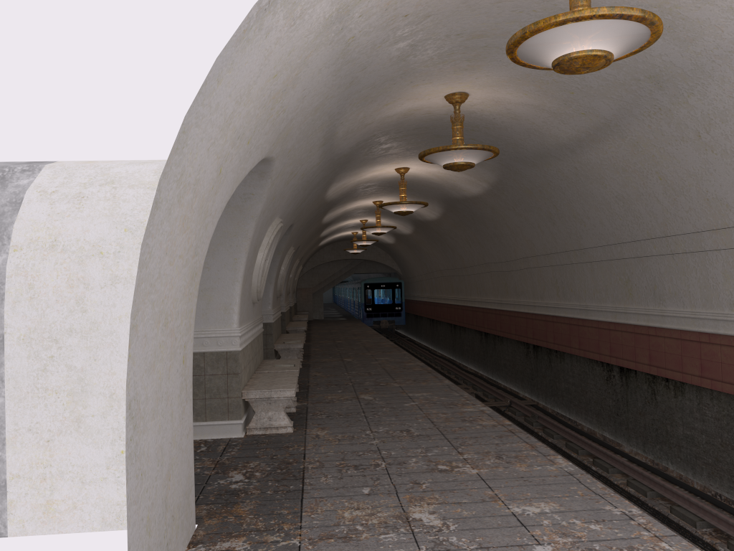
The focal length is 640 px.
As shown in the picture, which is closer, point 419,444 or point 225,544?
point 225,544

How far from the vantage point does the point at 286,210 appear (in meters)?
9.33

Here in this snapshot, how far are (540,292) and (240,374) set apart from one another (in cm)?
787

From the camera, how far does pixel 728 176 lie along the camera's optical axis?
21.6ft

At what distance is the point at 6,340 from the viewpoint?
4412 mm

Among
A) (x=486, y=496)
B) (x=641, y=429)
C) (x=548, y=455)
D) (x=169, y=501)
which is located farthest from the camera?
(x=641, y=429)

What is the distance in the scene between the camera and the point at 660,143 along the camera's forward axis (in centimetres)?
714

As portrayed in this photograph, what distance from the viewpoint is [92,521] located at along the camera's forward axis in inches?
174

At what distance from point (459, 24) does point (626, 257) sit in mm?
5163

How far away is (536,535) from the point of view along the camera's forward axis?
413 cm

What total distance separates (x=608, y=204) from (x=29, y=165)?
7402 millimetres

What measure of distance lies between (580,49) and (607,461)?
21.9ft

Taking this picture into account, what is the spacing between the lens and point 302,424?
25.4ft

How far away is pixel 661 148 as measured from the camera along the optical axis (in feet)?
23.7

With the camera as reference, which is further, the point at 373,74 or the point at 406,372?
the point at 406,372

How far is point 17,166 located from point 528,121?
20.3ft

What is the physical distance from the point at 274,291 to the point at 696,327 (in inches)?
324

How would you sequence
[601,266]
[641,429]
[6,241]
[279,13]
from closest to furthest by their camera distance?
[279,13] < [6,241] < [641,429] < [601,266]

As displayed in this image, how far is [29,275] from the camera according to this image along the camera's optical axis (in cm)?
447

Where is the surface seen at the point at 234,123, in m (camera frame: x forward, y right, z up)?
(3.87, -0.80, 0.92)

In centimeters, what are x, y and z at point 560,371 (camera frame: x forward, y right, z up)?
(1260, 383, -191)

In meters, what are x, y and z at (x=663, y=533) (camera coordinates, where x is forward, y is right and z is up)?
(4.10, 1.91, -1.66)

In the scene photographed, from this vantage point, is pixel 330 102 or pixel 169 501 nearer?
pixel 169 501
